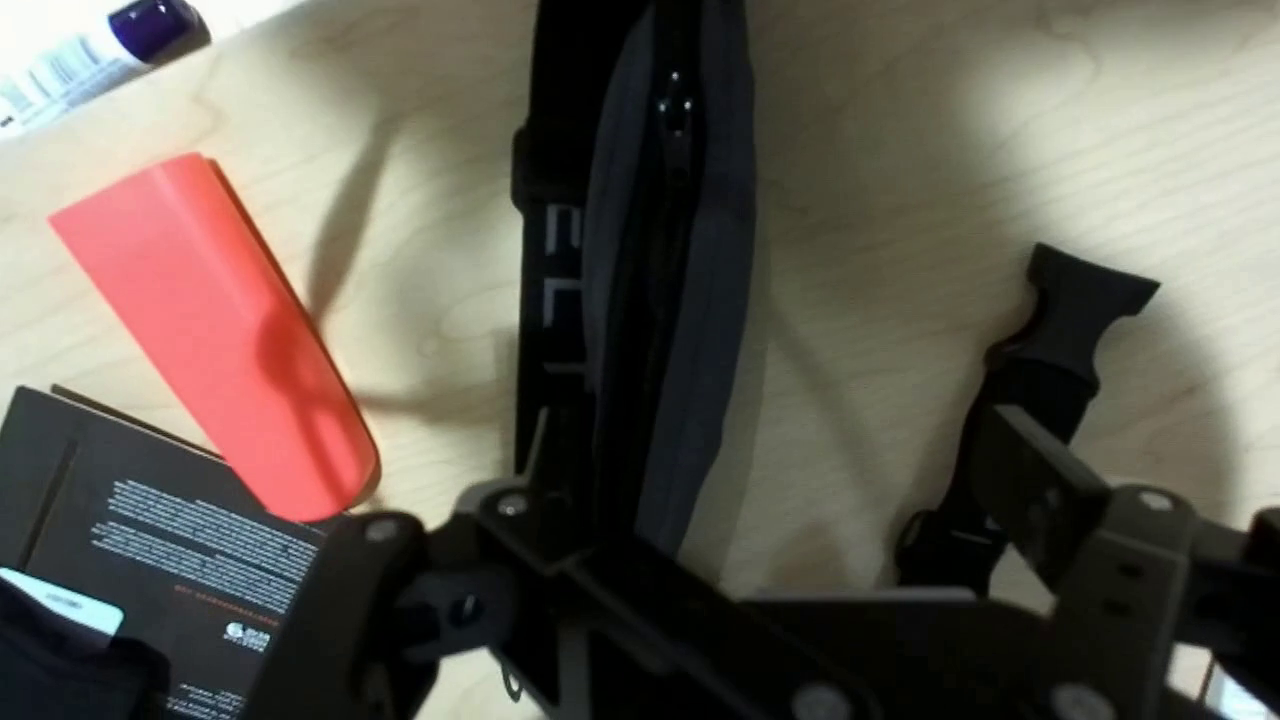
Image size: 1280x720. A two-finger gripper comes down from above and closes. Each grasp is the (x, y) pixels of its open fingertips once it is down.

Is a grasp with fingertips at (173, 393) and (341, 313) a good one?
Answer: Yes

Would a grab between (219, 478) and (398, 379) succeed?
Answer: No

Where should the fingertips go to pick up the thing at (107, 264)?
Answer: [[146, 389], [349, 277]]

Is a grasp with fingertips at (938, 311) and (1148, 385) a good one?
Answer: Yes

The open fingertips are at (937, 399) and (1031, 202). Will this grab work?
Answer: No

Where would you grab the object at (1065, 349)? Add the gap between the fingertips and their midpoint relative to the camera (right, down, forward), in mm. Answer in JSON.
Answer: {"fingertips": [[1008, 425], [1116, 236]], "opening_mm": 63, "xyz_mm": [124, -8, 219]}

